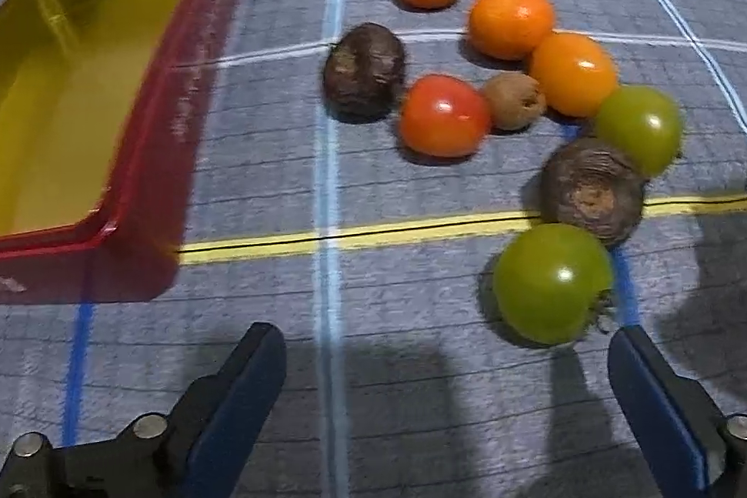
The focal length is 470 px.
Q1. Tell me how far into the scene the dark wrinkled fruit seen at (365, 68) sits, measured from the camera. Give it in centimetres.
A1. I'd estimate 18.3 centimetres.

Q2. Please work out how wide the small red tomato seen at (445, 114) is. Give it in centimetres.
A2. Maybe 3.5 centimetres.

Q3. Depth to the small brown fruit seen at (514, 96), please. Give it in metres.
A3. It's roughly 0.181 metres from the lens.

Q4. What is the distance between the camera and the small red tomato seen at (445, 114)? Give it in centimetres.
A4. It's about 17.0 centimetres away.

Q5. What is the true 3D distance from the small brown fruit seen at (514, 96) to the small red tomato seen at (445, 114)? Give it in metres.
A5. About 0.030 metres.

